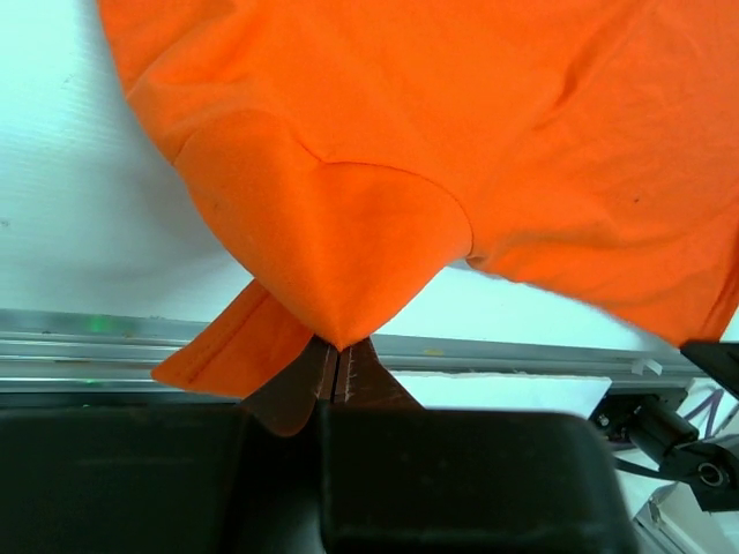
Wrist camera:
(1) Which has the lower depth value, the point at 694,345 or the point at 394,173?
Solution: the point at 394,173
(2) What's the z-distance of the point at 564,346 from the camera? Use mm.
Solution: approximately 453 millimetres
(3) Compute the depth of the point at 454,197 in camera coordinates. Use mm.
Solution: approximately 274 millimetres
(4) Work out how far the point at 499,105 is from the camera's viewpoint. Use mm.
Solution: approximately 269 millimetres
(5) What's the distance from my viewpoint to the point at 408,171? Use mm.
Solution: approximately 254 millimetres
